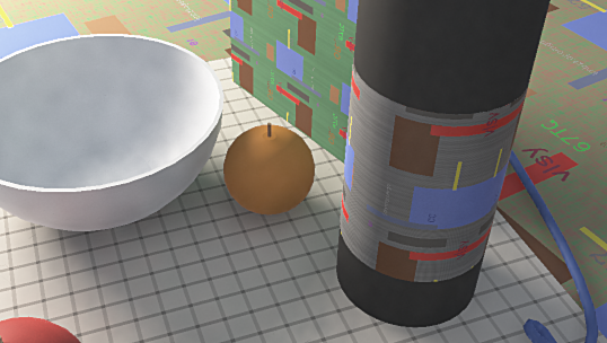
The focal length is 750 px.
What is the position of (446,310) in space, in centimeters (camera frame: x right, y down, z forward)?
(8.3, 8.1, 44.5)

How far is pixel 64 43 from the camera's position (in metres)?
0.552

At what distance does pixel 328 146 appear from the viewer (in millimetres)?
568

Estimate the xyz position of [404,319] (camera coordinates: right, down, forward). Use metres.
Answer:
(0.059, 0.087, 0.445)

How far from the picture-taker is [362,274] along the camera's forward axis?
0.439 m

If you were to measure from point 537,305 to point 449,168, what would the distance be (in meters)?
0.145

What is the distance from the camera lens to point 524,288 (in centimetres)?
47.5

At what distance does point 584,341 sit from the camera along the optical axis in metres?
0.442

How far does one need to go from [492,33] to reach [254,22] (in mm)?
287

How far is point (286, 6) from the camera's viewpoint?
21.19 inches

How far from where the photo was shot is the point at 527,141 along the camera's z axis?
59.1 cm

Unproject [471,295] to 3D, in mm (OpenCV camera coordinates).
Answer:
(101, 74, 458)

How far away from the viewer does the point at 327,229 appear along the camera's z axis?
1.671 ft

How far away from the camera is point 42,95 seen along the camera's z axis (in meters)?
0.555
